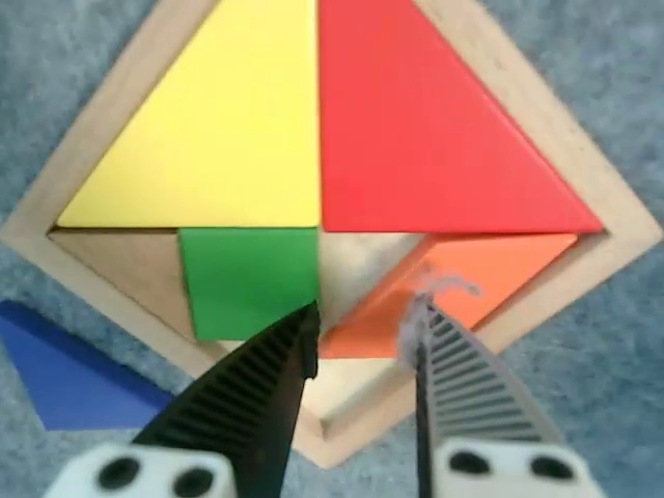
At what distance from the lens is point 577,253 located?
11.9 cm

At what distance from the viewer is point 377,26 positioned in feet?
0.321

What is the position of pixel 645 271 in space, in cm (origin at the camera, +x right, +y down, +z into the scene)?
(8.5, 0.6, 12.8)

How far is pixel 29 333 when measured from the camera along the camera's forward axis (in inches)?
5.43

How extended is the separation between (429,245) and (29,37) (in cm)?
10.9

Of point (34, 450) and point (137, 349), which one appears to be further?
point (34, 450)

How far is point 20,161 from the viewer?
125 millimetres

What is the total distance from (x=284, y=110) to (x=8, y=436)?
159 millimetres

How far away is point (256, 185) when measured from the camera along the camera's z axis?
0.114 meters

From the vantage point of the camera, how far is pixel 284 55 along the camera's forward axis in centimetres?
10.1

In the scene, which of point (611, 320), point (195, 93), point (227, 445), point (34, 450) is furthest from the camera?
point (34, 450)

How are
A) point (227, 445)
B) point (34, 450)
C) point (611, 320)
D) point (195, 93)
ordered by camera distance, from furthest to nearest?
1. point (34, 450)
2. point (611, 320)
3. point (195, 93)
4. point (227, 445)

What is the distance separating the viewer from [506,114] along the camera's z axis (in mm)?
104

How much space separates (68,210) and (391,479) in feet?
0.448

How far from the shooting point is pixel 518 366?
14.4 centimetres

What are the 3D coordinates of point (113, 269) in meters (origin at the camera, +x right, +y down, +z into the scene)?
(-0.059, 0.005, 0.128)

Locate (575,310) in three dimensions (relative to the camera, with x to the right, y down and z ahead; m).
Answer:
(0.069, 0.017, 0.134)

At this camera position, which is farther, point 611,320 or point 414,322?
point 611,320

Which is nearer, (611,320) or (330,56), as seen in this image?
(330,56)

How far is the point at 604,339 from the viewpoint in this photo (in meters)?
0.138

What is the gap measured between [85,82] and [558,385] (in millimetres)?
158

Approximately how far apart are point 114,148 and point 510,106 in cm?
9.2

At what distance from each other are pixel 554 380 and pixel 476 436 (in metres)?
0.079
